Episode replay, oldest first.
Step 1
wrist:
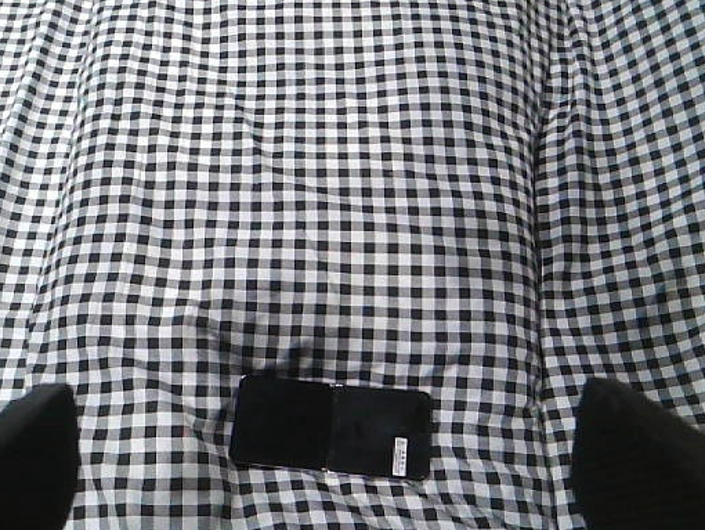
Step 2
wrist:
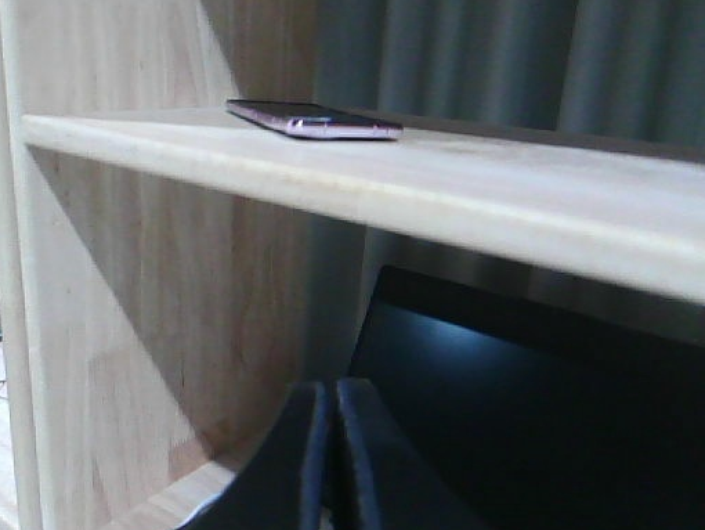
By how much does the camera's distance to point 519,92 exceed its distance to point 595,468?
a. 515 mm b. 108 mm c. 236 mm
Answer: b
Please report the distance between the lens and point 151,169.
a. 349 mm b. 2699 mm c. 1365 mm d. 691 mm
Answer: a
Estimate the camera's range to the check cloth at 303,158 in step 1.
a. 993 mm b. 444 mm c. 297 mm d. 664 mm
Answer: d
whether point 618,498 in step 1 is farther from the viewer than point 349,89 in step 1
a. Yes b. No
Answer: b
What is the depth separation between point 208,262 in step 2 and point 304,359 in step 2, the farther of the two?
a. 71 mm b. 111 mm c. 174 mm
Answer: c
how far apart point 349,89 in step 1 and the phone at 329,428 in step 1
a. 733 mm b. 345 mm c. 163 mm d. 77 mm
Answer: b
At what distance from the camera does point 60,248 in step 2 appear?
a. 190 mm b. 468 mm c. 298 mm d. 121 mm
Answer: b
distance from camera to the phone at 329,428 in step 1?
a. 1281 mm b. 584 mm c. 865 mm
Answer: b
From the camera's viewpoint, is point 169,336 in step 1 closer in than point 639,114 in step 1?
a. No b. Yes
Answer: b
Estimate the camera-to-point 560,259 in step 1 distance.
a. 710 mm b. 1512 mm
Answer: a
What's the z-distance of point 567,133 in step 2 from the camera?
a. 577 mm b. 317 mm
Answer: a
